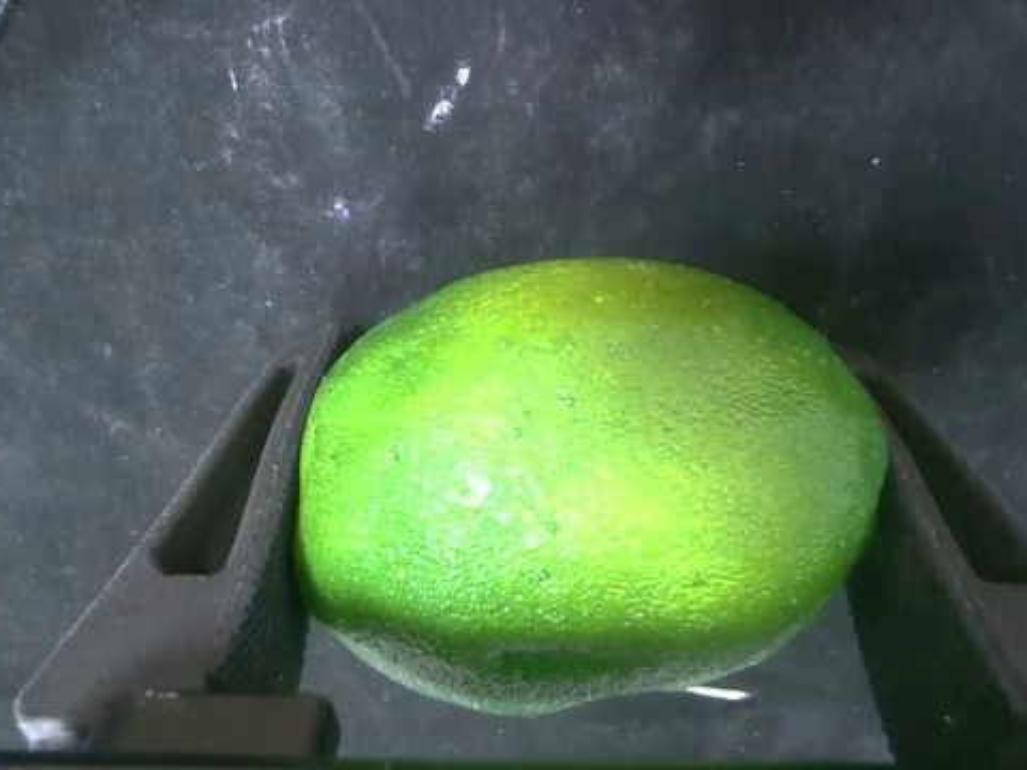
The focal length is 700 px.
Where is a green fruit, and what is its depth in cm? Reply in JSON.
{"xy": [585, 482], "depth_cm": 7.4}
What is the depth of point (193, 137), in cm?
10.5
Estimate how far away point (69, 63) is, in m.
0.101
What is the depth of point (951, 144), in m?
0.100
